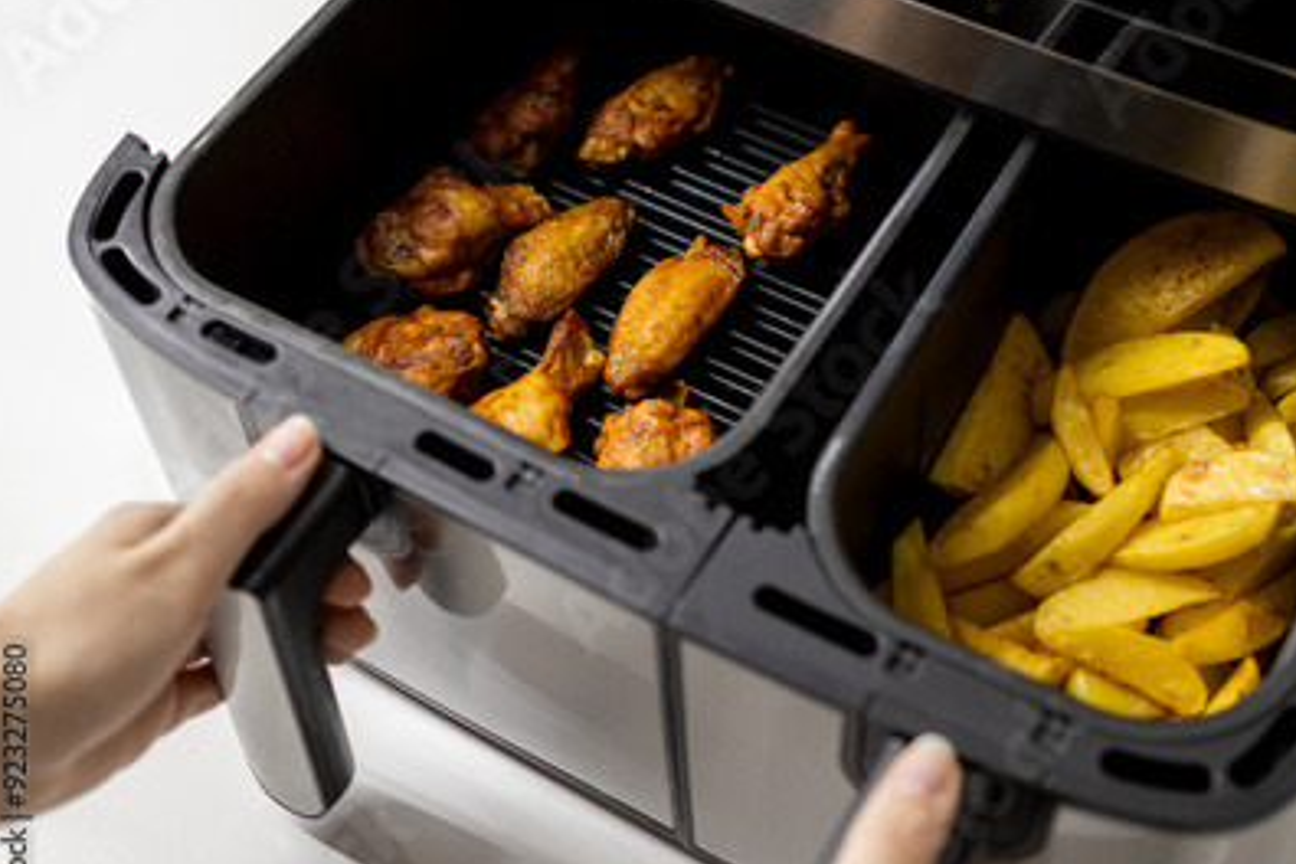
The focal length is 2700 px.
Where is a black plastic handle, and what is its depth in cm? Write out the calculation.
Location: (289, 643)
Edges: (279, 803), (325, 456)
Apparent size = sqrt((325 - 279)**2 + (803 - 456)**2) = 350 px
True size ~ 10.6 cm
Distance from the camera = focal length * true size / apparent size = 2700 * 10.6 / 350 = 81.8 cm
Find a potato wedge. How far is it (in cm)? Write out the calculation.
Location: (1170, 276)
Edges: (1065, 338), (1268, 224)
Apparent size = sqrt((1268 - 1065)**2 + (338 - 224)**2) = 233 px
True size ~ 8.0 cm
Distance from the camera = focal length * true size / apparent size = 2700 * 8.0 / 233 = 92.7 cm
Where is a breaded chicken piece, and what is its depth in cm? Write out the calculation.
Location: (446, 230)
Edges: (361, 263), (541, 198)
Apparent size = sqrt((541 - 361)**2 + (263 - 198)**2) = 191 px
True size ~ 6.8 cm
Distance from the camera = focal length * true size / apparent size = 2700 * 6.8 / 191 = 96.1 cm
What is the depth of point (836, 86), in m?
0.994
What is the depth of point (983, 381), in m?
0.925
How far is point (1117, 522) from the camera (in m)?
0.872
